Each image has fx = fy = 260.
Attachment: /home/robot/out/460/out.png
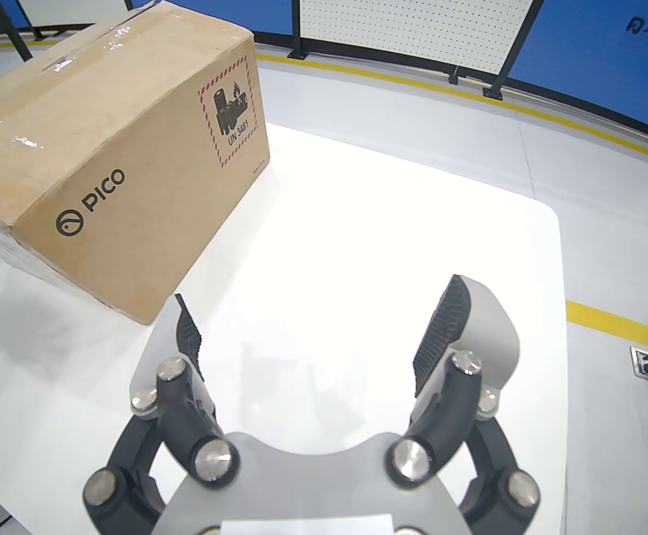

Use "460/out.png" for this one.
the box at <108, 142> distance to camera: 18.5 cm
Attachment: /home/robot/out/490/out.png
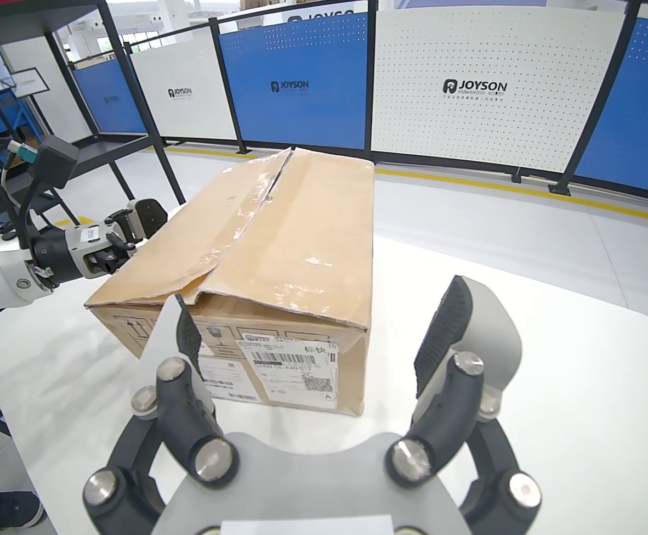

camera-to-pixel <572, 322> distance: 35.5 cm
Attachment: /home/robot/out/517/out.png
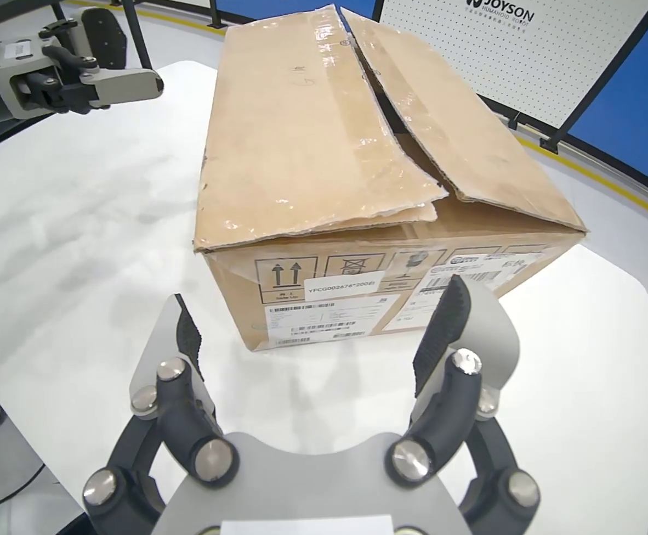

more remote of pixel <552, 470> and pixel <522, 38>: pixel <522, 38>
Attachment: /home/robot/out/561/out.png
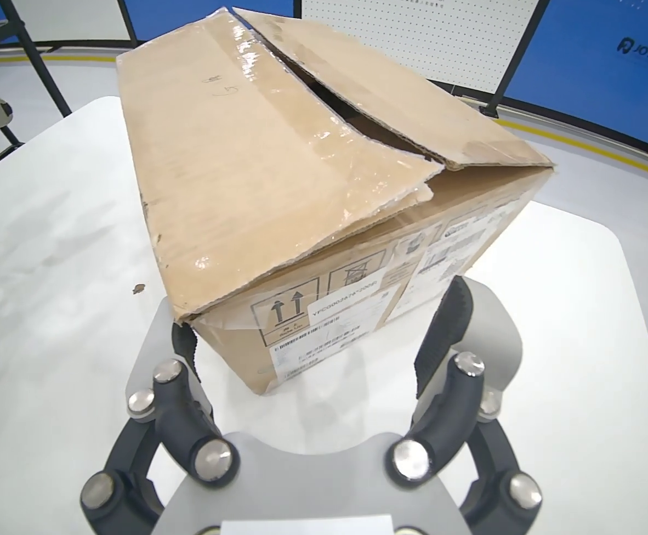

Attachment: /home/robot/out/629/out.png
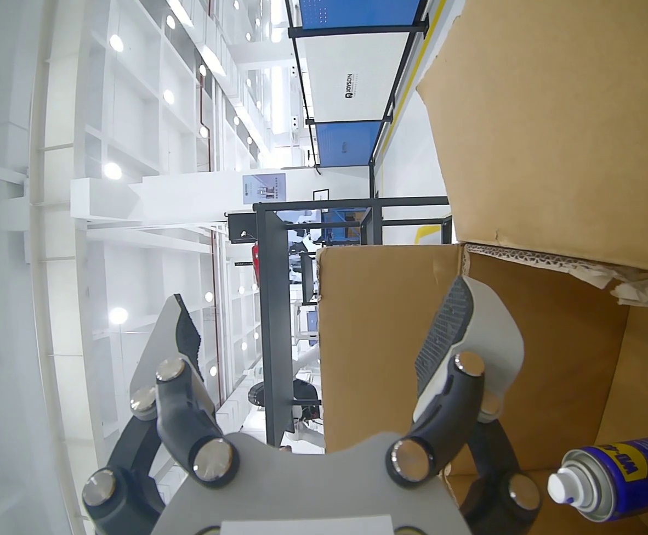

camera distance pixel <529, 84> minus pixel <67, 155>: -289.6 cm
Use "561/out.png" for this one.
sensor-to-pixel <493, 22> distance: 153.7 cm
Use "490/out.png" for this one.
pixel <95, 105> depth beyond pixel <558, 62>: 167.5 cm
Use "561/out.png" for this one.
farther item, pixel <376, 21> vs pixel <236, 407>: pixel <376, 21>
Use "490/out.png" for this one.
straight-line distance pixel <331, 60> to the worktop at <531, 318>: 239.3 cm
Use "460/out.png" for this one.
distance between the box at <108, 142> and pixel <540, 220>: 51.7 cm
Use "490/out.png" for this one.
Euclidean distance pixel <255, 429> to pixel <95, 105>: 456.9 cm
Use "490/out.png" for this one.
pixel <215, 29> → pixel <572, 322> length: 314.6 cm
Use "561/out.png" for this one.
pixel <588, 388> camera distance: 25.7 cm
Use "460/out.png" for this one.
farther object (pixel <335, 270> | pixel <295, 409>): pixel <335, 270>
